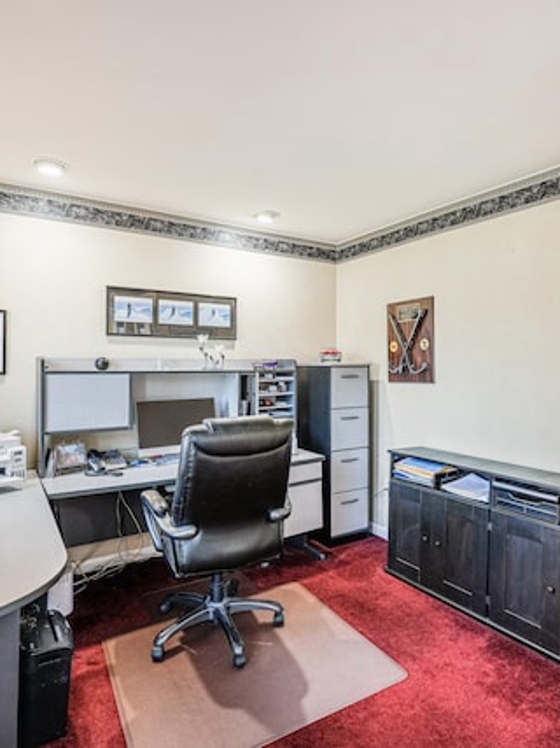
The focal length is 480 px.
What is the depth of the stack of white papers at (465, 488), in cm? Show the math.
Opposite edges: (441, 484), (490, 497)
Physical size ≈ 29.4 cm
Apparent size = √((490 - 441)² + (497 - 484)²) = 51 px
Distance = focal length × physical size / apparent size = 480 × 29.4 / 51 = 276.7 cm
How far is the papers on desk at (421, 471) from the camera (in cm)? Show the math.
Opposite edges: (392, 462), (450, 477)
Physical size ≈ 37.8 cm
Apparent size = √((450 - 392)² + (477 - 462)²) = 60 px
Distance = focal length × physical size / apparent size = 480 × 37.8 / 60 = 302.4 cm
